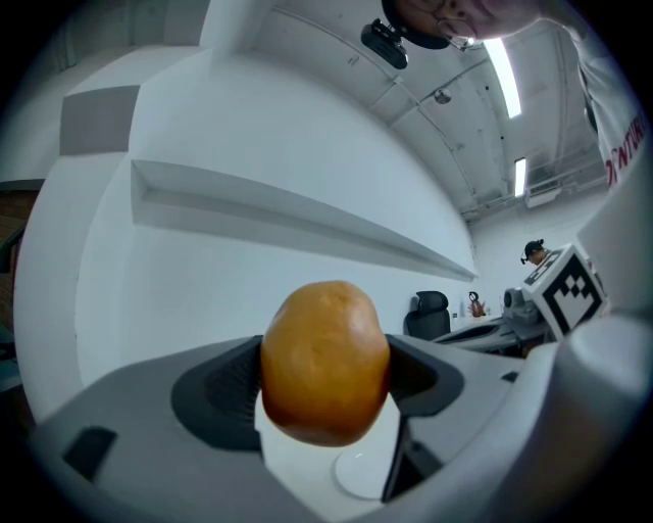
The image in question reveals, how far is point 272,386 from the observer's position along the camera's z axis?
0.072m

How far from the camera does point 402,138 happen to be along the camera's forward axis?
160.7 cm

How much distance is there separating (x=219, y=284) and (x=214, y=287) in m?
0.019

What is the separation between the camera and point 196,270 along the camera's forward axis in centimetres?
41.0

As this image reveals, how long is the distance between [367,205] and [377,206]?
7.7 centimetres

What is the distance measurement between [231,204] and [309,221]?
33.6 cm

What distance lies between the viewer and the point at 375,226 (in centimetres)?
74.1

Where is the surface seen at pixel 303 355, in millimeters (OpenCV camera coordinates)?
(-12, 49, 73)

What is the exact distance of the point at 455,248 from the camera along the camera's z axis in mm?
1681

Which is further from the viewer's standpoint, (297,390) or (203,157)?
(203,157)

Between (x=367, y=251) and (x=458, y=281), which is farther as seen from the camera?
(x=458, y=281)

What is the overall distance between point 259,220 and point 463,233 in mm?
3762

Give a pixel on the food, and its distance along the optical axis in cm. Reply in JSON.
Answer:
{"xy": [324, 363], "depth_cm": 7.1}

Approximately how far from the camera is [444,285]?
1.532 metres

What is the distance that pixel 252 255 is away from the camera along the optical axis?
522mm

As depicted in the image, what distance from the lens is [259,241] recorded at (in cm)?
54.6

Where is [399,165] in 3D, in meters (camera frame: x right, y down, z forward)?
(0.645, -0.847, 1.163)

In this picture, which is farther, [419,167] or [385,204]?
[419,167]

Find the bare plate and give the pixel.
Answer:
[360, 476]
